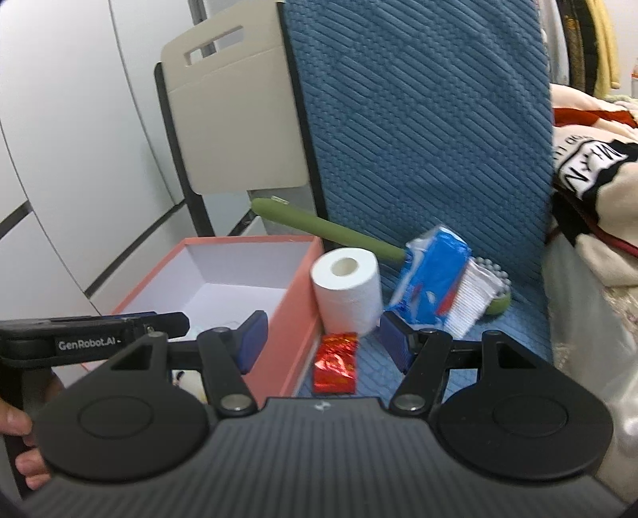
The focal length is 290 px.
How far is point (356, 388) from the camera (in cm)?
33.9
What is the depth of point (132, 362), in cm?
6.8
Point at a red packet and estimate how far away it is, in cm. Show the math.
Location: (333, 375)
Opposite edges: (314, 362), (355, 364)
Apparent size = √((355 - 314)² + (364 - 362)²) = 41 px
Physical size ≈ 5.5 cm
Depth = focal length × physical size / apparent size = 290 × 5.5 / 41 = 38.9 cm
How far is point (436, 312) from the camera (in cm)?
34.1
